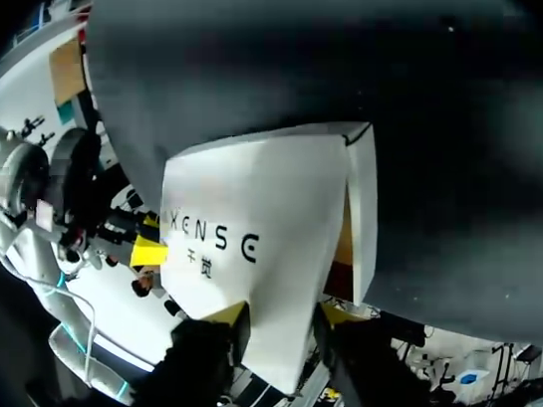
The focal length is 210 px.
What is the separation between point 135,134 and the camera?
0.338 meters

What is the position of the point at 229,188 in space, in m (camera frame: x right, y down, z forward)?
(-0.028, -0.010, 0.138)

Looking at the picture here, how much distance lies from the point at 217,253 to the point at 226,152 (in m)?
0.072

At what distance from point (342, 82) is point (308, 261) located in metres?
0.106

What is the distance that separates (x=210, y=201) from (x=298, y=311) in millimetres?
99

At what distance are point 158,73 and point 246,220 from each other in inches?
8.80

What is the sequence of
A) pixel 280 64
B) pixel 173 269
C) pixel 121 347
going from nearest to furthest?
1. pixel 280 64
2. pixel 173 269
3. pixel 121 347

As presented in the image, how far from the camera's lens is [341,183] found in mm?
92

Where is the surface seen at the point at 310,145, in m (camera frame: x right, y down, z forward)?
(0.019, -0.029, 0.099)

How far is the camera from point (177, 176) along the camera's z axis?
189 mm

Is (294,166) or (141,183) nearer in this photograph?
(294,166)

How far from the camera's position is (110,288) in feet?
7.095

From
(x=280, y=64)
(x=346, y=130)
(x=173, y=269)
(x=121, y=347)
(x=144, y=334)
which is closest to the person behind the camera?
(x=346, y=130)

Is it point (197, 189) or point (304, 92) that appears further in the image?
point (197, 189)

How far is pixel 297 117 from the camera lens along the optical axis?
139 millimetres

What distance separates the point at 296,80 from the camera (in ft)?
0.399

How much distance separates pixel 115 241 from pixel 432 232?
0.870ft

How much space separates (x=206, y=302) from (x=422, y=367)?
2.749 metres

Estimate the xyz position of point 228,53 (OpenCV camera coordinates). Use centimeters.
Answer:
(-3.5, -12.2, 13.4)

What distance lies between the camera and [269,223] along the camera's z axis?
0.382ft

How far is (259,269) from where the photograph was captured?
4.80 inches

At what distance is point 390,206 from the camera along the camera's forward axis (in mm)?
133
